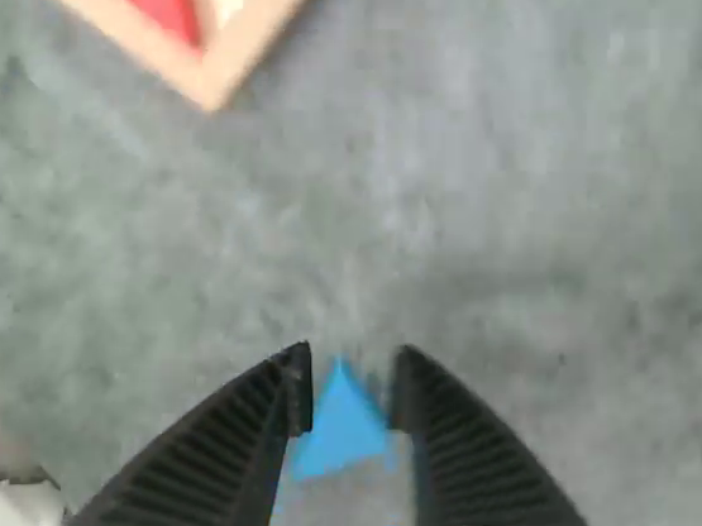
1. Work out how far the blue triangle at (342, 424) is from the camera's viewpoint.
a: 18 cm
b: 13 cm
a
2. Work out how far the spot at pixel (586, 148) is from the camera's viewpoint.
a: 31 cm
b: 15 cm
b
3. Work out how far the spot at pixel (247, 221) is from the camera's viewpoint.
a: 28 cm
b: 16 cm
b
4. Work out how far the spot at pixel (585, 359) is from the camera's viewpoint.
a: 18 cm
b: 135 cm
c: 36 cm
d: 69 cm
a
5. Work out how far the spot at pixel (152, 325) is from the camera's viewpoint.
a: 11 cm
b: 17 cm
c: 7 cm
b
